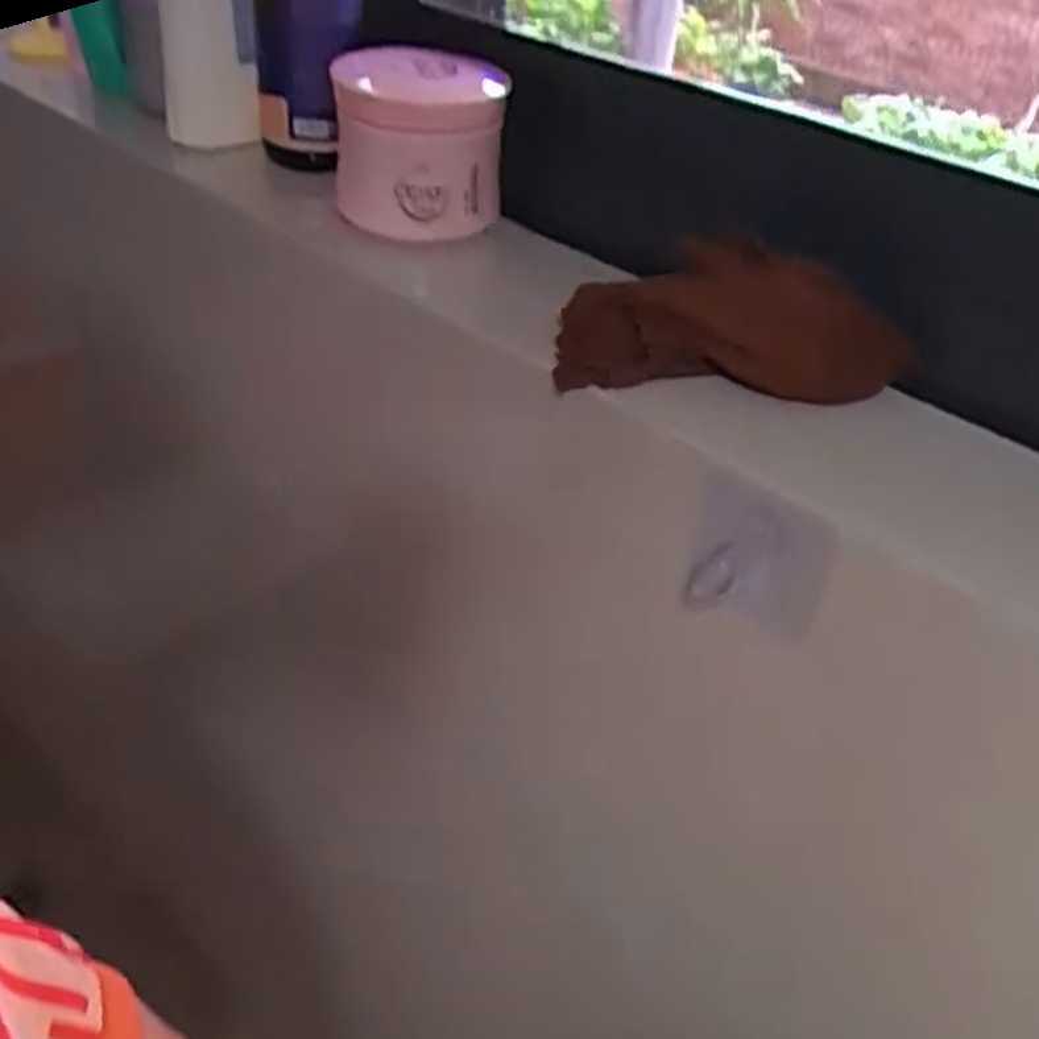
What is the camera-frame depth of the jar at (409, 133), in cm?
63.0
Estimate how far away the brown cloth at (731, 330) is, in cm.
51.9
